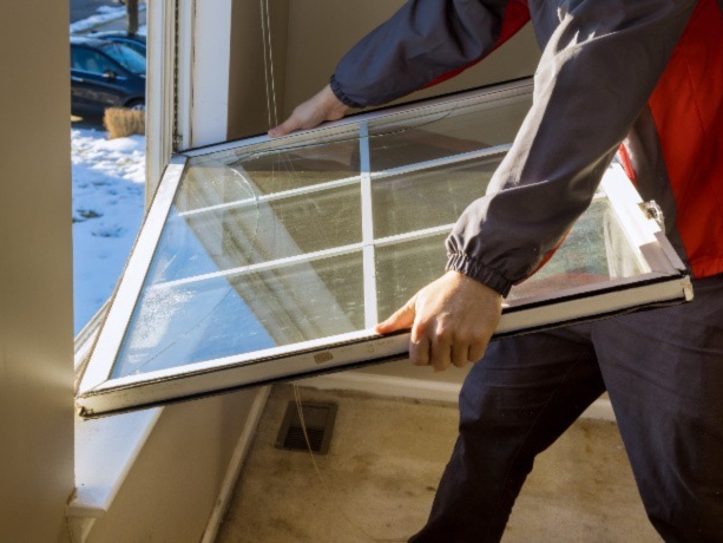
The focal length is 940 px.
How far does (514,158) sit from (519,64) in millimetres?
1354

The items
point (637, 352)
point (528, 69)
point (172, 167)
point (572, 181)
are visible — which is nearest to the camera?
point (572, 181)

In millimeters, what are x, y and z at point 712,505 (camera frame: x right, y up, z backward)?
(600, -400, -1625)

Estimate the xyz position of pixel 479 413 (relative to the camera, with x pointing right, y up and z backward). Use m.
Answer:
(0.23, -0.28, -1.86)

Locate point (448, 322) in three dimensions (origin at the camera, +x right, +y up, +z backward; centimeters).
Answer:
(11, -7, -122)

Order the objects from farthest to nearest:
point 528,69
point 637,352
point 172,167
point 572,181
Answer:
1. point 528,69
2. point 172,167
3. point 637,352
4. point 572,181

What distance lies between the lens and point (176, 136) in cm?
216

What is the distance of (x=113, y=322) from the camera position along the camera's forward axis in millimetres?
1459

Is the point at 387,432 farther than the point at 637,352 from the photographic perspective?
Yes

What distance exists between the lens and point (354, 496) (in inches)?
97.7

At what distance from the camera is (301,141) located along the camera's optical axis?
2.01 meters

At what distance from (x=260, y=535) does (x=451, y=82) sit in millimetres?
1318

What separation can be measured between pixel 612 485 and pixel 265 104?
1399 mm

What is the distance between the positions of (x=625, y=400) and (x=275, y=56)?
4.34 ft

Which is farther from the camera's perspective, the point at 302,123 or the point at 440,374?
the point at 440,374

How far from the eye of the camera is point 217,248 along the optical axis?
1.67 meters

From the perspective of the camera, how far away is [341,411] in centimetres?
286

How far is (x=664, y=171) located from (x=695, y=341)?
29 cm

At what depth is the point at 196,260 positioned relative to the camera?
1.63 m

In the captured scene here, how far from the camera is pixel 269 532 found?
7.66 ft

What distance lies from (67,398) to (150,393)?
0.14m

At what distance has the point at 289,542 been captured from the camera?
230cm

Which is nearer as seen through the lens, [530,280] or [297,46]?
[530,280]
